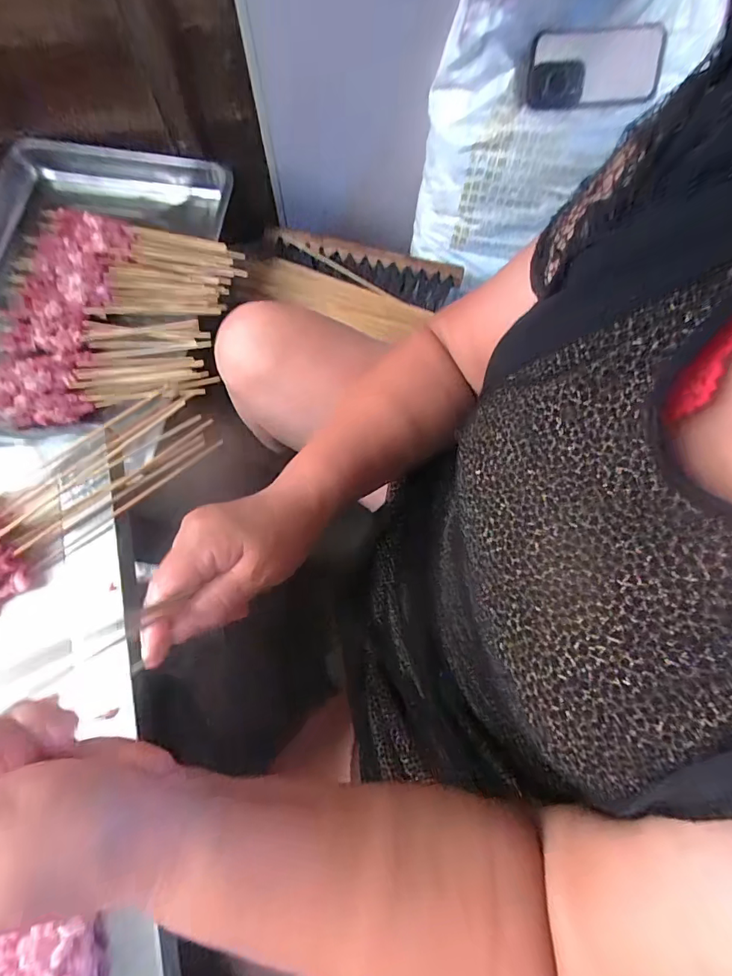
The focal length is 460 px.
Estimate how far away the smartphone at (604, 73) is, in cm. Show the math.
Opposite edges: (527, 72), (662, 63)
Actual span parallel to the image plane ≈ 17.9 cm
Apparent span = √((662 − 527)² + (72 − 63)²) = 135 px
Distance from the camera = focal length × actual span / apparent span = 460 × 17.9 / 135 = 61.0 cm
